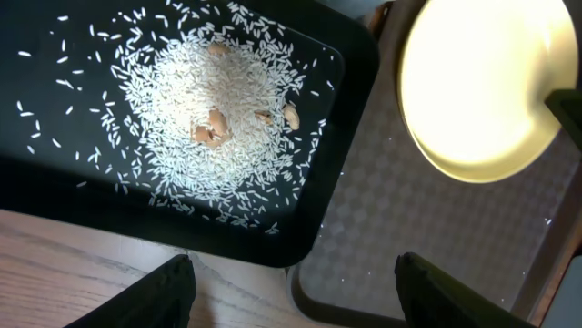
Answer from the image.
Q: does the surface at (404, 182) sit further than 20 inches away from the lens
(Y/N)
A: N
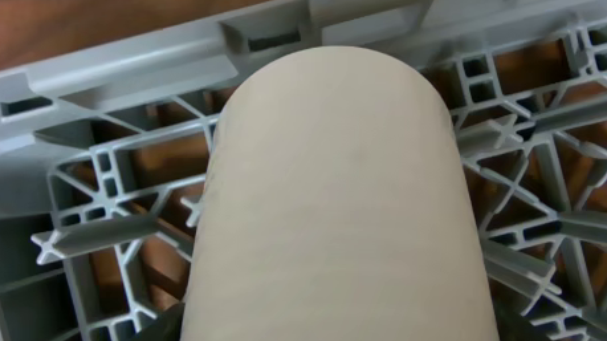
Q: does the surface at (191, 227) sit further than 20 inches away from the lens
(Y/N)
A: N
